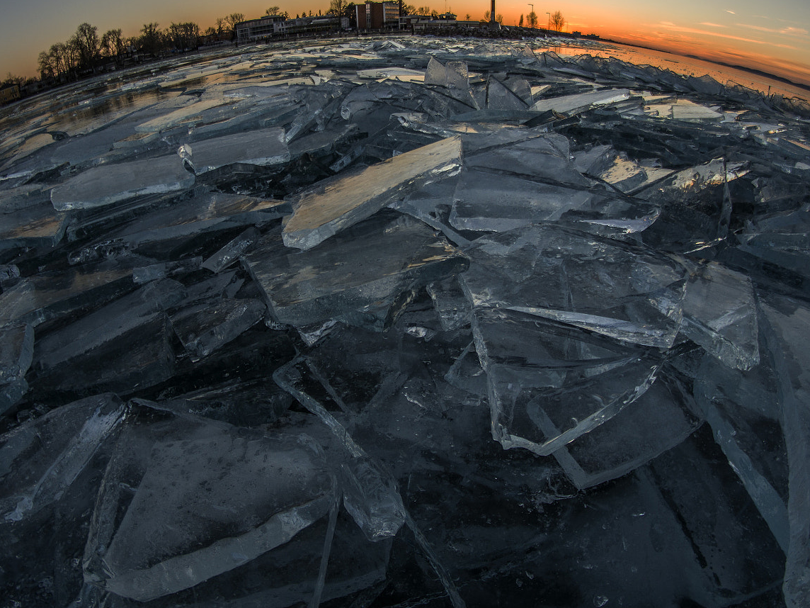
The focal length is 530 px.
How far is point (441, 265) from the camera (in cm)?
111.1
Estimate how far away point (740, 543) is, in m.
0.787
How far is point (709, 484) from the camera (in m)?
0.864
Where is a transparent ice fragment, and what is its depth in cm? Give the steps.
Position in the image: (197, 512)
Endpoints: (88, 544), (324, 462)
Size in pixels = sqrt((324 - 88)^2 + (544 - 462)^2) = 250 px
Physical size ≈ 36.7 cm
Distance = focal length * physical size / size in pixels = 530 * 36.7 / 250 = 77.8 cm
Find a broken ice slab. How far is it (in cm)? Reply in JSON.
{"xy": [275, 579], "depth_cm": 73.8}
